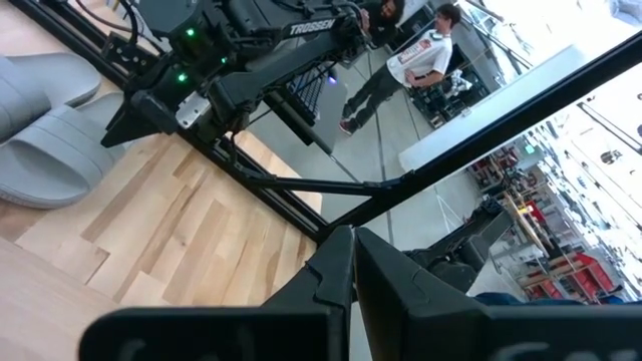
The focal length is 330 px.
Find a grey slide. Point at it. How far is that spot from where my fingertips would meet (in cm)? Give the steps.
Where the fingertips would meet: at (354, 240), depth ≈ 11.0 cm
Grey slide: at (56, 161), depth ≈ 40.3 cm
Forward = object depth - fingertip depth = 40.3 - 11.0 = 29.3 cm
Right of the fingertips ≈ -34.5 cm
Down from the fingertips ≈ -4.6 cm
Straight-line distance = sqrt(forward^2 + right^2 + down^2) = sqrt(29.3^2 + (-34.5)^2 + (-4.6)^2) = 45.5 cm
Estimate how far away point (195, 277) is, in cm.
51.3
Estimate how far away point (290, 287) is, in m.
0.065
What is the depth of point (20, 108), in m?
0.397
